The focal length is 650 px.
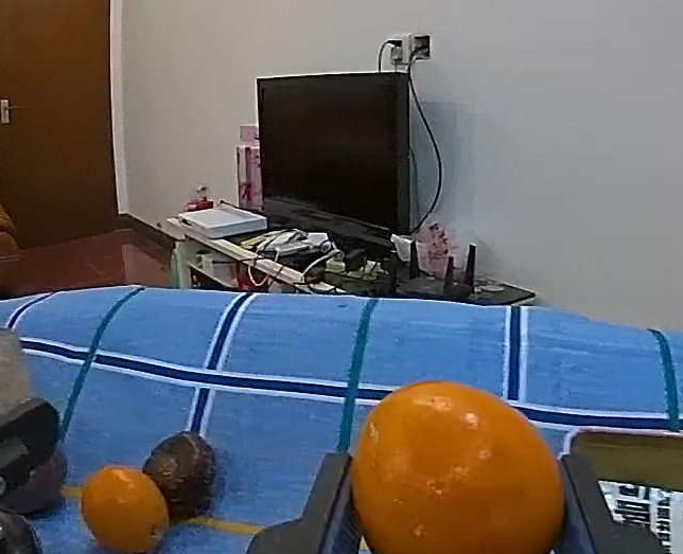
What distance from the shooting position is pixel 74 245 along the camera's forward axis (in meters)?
4.07

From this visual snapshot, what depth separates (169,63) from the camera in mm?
3360

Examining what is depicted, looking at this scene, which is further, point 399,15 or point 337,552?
point 399,15

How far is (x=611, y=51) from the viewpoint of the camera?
1.29 metres

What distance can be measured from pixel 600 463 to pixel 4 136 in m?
4.39

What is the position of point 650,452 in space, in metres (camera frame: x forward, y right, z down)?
(0.244, 0.128, 0.074)

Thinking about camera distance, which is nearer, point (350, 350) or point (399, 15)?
point (350, 350)

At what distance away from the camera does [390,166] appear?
69.08 inches

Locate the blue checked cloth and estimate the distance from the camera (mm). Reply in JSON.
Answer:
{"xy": [338, 381], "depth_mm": 323}

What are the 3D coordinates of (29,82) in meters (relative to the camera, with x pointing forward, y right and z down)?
(3.837, -2.104, -1.281)

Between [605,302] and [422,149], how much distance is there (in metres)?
0.71

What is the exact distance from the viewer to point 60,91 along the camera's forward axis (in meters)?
3.97

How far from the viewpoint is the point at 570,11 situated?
1353 mm

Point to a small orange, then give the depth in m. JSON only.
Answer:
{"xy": [123, 508], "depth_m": 0.250}

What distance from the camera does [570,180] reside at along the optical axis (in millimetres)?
1444

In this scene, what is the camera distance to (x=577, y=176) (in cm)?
142.4

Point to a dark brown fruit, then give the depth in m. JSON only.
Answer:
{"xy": [185, 471], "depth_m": 0.278}

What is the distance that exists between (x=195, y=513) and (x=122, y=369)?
105 millimetres

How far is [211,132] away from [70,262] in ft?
4.47
